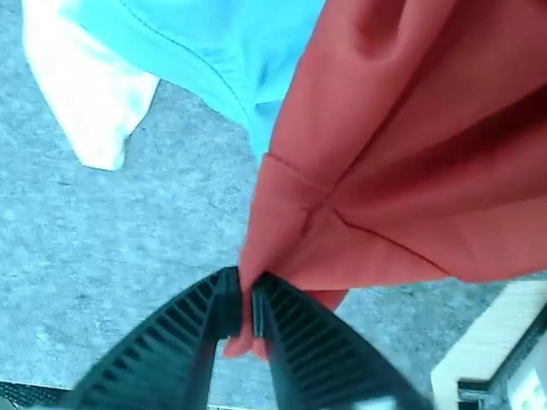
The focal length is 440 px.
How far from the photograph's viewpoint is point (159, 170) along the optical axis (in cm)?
27.5

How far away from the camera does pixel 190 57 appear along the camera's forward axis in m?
0.212

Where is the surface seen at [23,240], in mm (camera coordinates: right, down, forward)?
(-180, 26, 320)

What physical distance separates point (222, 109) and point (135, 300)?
147mm

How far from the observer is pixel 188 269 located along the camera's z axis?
0.284m

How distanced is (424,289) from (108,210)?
0.659ft

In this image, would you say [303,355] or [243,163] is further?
[243,163]

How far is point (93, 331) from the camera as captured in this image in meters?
0.320

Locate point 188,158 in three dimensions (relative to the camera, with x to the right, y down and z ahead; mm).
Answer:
(-51, -28, 267)

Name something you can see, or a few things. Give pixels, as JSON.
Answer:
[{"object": "red shirt", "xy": [428, 163]}]

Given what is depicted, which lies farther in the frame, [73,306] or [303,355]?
[73,306]

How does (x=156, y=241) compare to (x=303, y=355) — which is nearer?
(x=303, y=355)

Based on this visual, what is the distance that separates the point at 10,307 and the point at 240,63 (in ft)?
0.879

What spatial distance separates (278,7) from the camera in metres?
0.181

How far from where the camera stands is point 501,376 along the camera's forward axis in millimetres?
239

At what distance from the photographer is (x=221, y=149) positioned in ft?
0.851

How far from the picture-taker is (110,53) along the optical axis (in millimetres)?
224
